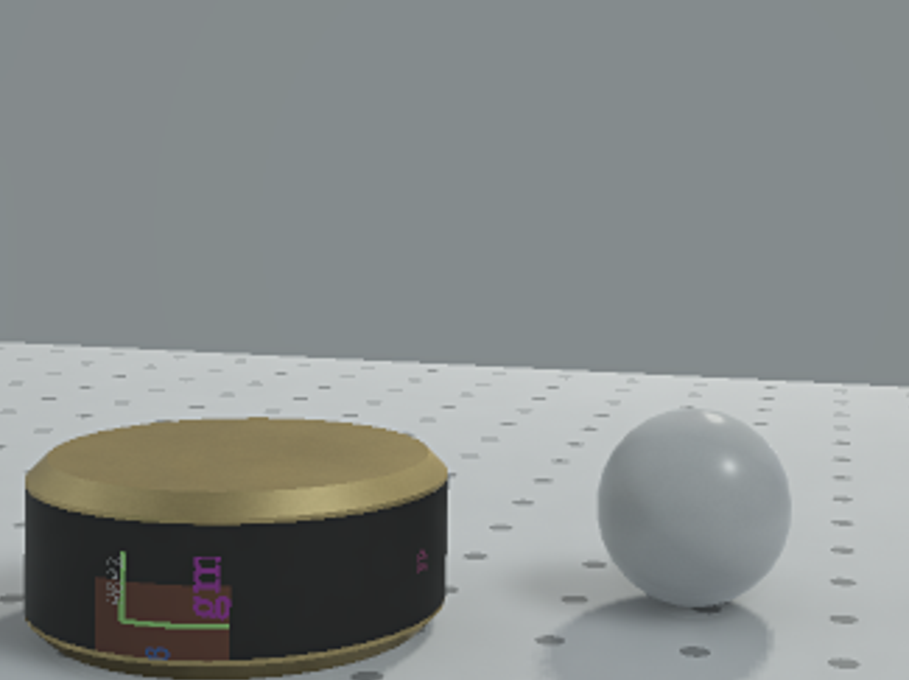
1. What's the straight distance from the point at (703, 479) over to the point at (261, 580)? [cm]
9.3
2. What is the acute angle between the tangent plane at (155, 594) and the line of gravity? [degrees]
0
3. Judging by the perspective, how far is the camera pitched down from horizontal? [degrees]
7
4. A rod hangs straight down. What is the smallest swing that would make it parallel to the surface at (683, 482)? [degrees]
26
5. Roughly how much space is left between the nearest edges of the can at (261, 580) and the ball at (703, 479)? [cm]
3.3
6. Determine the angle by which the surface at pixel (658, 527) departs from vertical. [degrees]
1
